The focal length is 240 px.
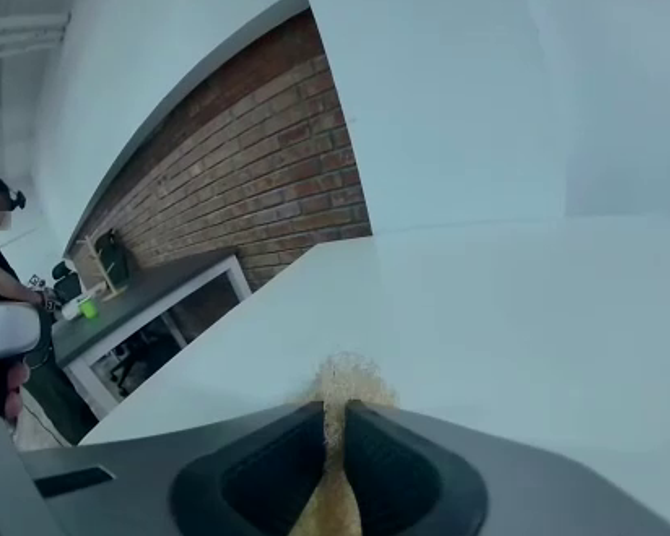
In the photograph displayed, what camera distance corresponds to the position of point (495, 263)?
11.77 inches

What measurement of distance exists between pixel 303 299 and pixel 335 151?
0.53 meters

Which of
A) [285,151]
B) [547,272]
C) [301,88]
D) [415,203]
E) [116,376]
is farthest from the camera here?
[116,376]

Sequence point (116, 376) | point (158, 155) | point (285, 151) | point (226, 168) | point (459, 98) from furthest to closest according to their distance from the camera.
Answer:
point (116, 376) > point (158, 155) > point (226, 168) > point (285, 151) > point (459, 98)

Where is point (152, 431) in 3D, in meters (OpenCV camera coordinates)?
(-0.179, 0.157, 0.177)

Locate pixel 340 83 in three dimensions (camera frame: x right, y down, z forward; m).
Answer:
(0.011, -0.383, 0.446)

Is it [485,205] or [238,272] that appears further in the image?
[238,272]

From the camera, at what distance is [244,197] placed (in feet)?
3.00

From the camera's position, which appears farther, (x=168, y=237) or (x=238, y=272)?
(x=168, y=237)

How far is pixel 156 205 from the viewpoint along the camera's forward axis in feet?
3.94

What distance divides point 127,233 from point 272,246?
1419 millimetres

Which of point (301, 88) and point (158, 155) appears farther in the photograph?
point (158, 155)

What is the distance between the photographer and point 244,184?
0.89 meters

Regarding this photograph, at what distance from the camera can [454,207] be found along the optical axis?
0.46 meters

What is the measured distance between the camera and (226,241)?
1.07 metres

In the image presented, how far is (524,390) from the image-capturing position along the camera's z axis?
0.14 meters

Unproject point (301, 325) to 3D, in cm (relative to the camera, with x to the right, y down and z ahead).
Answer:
(-4.1, 7.1, 29.6)

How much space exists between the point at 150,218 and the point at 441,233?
1587mm

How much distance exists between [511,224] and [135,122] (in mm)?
1376

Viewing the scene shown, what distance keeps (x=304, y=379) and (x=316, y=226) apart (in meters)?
0.68

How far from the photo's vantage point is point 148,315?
0.70 m

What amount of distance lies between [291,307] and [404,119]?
0.41 meters

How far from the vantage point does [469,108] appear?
0.37m
